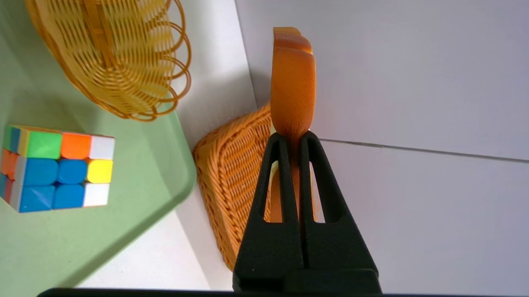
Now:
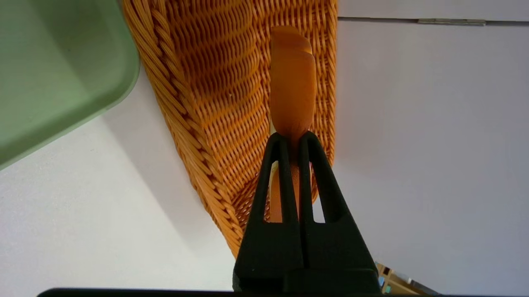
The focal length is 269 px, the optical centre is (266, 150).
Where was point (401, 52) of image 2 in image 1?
[345, 158]
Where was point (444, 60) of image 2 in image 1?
[368, 163]
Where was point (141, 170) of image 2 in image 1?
[190, 238]
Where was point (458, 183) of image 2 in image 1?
[397, 238]
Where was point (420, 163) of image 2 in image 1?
[372, 225]
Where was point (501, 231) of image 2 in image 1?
[433, 272]
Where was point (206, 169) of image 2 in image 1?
[236, 235]
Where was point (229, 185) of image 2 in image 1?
hidden
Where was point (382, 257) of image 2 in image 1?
out of view
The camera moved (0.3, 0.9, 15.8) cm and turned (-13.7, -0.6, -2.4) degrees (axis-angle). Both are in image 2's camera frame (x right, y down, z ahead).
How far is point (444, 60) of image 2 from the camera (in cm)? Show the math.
Same point in image 1: (368, 163)
Lens distortion: small
With the camera's turn undone = (368, 163) rotated by (13.7, 0.6, 2.4) degrees = (374, 102)
Disparity in x = 374 - 444 = -70 px
Pixels from centre = 374 - 266 = 108 px
Depth = (focal length * move right - pixels from centre * move ahead) / disparity = (269 * 0.3 - 108 * 15.8) / (-70) = (80.7 - 1706.4) / (-70) = -1625.7 / (-70) = 23.2 cm
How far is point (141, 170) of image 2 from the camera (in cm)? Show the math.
Same point in image 1: (190, 238)
Lens distortion: small
With the camera's turn undone = (190, 238) rotated by (13.7, 0.6, 2.4) degrees = (194, 168)
Disparity in x = 194 - 141 = 53 px
Pixels from centre = 194 - 266 = -72 px
Depth = (focal length * move right - pixels from centre * move ahead) / disparity = (269 * 0.3 - (-72) * 15.8) / 53 = (80.7 - (-1137.6)) / 53 = 1218.3 / 53 = 23.0 cm
